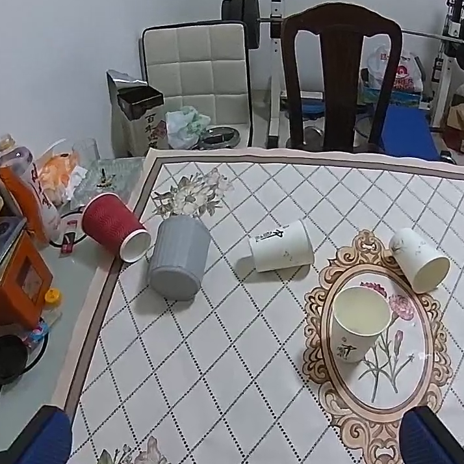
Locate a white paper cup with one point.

(355, 330)

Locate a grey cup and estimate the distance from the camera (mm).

(179, 266), 549 mm

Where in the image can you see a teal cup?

teal cup not found

